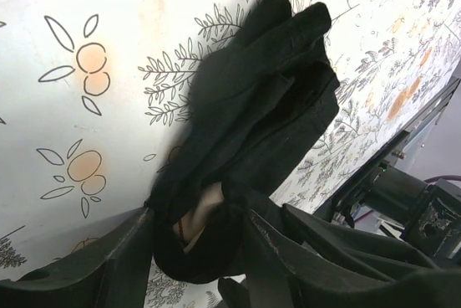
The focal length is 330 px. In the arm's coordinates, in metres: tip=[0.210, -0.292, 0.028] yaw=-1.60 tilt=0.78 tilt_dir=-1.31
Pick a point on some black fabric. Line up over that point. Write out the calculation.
Black fabric: at (263, 100)
Where the gripper would land: (195, 215)
Offset right in the picture ≈ 0.031 m
Offset up in the picture ≈ 0.050 m
Picture right, in the arm's axes = (cos(yaw), sin(yaw)) = (cos(-1.60), sin(-1.60)) = (-0.029, -1.000)
Picture up, in the arm's axes = (-sin(yaw), cos(yaw)) = (1.000, -0.029)
Move = offset right × picture right + offset up × picture up = 0.031 × (-0.029, -1.000) + 0.050 × (1.000, -0.029) = (0.049, -0.032) m
Goal = tip + move = (0.210, -0.292) + (0.049, -0.032) = (0.259, -0.324) m
Length of the move = √(0.049² + (-0.032)²) = 0.059 m
Lined up to begin with (within 0.02 m)? 0.059 ≥ 0.02, so no
